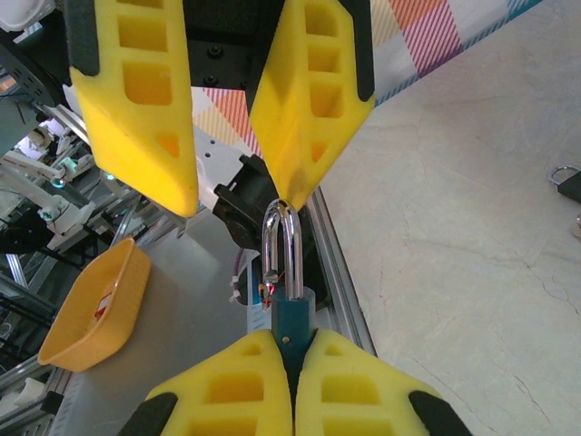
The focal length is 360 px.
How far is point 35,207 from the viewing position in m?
1.208

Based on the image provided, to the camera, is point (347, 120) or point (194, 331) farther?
point (194, 331)

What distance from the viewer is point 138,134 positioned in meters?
0.081

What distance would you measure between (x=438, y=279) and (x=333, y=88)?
0.291 m

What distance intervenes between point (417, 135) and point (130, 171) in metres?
0.497

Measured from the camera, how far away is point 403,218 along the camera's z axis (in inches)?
16.65

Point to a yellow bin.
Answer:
(95, 310)

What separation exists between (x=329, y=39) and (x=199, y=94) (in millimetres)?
600

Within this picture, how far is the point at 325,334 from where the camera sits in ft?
0.288

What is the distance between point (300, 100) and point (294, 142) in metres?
0.012

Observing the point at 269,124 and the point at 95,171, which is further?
the point at 95,171

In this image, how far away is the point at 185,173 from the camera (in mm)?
85

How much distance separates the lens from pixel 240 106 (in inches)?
26.46

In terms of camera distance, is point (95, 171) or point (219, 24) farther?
point (95, 171)

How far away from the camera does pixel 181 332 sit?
1.708 feet

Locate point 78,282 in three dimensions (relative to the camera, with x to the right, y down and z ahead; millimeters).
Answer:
(-416, 127, 708)

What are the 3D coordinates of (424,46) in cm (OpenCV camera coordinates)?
(25.1, -31.3, 64.3)

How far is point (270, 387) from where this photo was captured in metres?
0.066
